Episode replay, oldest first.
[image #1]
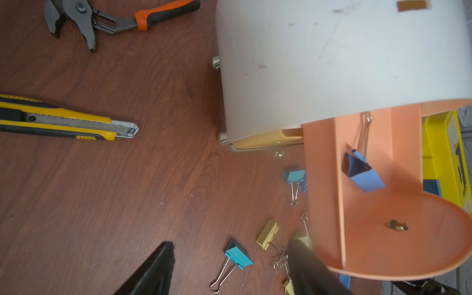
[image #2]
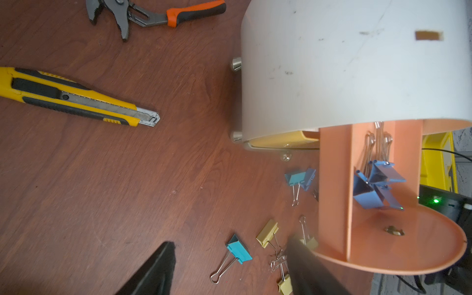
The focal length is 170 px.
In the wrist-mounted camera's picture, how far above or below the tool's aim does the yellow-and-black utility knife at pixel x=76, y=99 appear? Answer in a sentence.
In the gripper's frame, the yellow-and-black utility knife at pixel x=76, y=99 sits relative to its pointing line, up or down, at 5.1 cm up.
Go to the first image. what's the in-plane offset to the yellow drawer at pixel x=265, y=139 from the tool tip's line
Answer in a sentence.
To center the yellow drawer at pixel x=265, y=139 on the tool axis, the gripper moves 3.0 cm right and 2.9 cm up.
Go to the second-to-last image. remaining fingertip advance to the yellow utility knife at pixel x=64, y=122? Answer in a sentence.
Moving straight along its axis, the tool tip reaches the level of the yellow utility knife at pixel x=64, y=122 after 12.2 cm.
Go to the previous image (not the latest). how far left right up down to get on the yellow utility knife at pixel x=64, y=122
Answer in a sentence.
Lining the jaws up with the yellow utility knife at pixel x=64, y=122 requires a translation of 19.4 cm left and 3.0 cm up.
